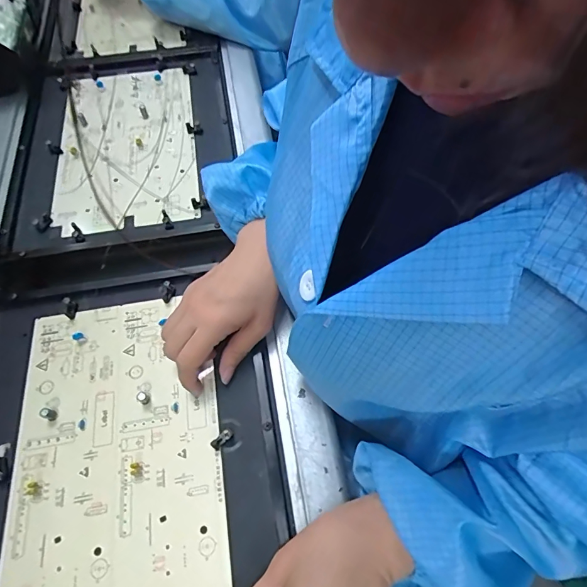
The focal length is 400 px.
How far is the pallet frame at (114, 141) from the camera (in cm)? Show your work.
Edge pixels: (24, 148), (235, 150)
Real span ≈ 28.5 cm
Apparent span = √((235 − 24)² + (150 − 148)²) = 211 px
Distance = focal length × real span / apparent span = 400 × 28.5 / 211 = 54.0 cm
